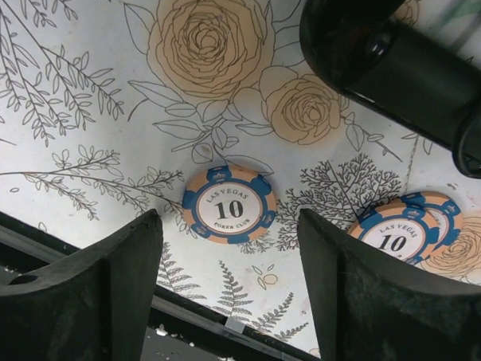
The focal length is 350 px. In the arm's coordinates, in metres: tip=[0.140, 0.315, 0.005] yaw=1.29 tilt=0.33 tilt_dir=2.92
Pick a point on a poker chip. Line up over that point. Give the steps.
Poker chip: at (229, 207)
Where the gripper would land: (229, 215)
Error right in the picture ≈ 0.001 m
Error up in the picture ≈ 0.005 m
Picture right, in the arm's axes = (cos(yaw), sin(yaw)) = (cos(1.29), sin(1.29)) = (0.277, 0.961)
Picture up, in the arm's axes = (-sin(yaw), cos(yaw)) = (-0.961, 0.277)
Move = error right × picture right + error up × picture up = 0.001 × (0.277, 0.961) + 0.005 × (-0.961, 0.277) = (-0.005, 0.002) m
Target = tip + move = (0.140, 0.315) + (-0.005, 0.002) = (0.135, 0.317) m
Distance to move = √((-0.005)² + 0.002²) = 0.005 m
Already lined up (within 0.02 m)? 0.005 < 0.02, so yes
